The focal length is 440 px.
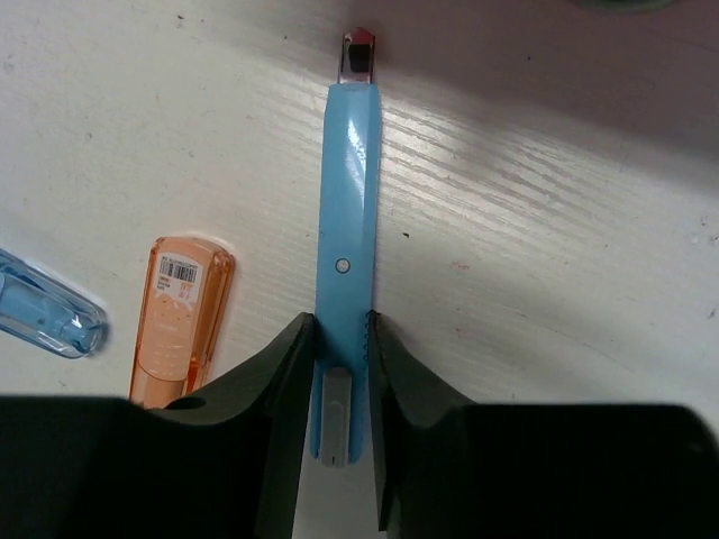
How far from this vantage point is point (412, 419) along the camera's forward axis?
0.064 m

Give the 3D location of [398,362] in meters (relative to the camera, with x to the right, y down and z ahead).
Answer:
(0.009, 0.020, 0.100)

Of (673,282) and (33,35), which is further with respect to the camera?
(33,35)

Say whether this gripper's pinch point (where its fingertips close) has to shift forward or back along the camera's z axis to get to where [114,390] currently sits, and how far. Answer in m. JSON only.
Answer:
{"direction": "forward", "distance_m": 0.019}

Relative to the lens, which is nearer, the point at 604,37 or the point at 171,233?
the point at 604,37

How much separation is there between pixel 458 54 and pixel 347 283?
8.1cm

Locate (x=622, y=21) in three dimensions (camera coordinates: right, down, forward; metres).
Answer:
(0.079, -0.076, 0.130)

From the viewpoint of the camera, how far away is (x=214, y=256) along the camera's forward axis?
0.146m

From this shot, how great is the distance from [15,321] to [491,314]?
0.170m

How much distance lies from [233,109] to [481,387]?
0.127 metres

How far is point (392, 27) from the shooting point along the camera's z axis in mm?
140

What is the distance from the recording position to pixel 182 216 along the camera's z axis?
157mm

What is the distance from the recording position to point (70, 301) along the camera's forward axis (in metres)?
0.159

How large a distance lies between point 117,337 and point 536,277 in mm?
153

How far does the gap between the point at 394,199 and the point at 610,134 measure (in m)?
0.069

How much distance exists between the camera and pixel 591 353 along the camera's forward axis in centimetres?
14.1

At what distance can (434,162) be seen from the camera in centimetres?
14.3

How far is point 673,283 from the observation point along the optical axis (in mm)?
135

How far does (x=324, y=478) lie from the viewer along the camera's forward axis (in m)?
0.159

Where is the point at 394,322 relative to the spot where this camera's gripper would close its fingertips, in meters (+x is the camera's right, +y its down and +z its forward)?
(0.018, -0.001, 0.000)

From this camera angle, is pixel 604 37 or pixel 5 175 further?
pixel 5 175

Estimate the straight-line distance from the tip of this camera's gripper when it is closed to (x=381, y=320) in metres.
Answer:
0.018

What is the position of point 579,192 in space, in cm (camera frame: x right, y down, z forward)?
(6.9, -2.6, 13.7)

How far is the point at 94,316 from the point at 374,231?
108 mm

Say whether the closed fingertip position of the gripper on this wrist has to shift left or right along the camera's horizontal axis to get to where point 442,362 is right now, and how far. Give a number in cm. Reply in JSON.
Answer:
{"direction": "right", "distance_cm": 3.4}
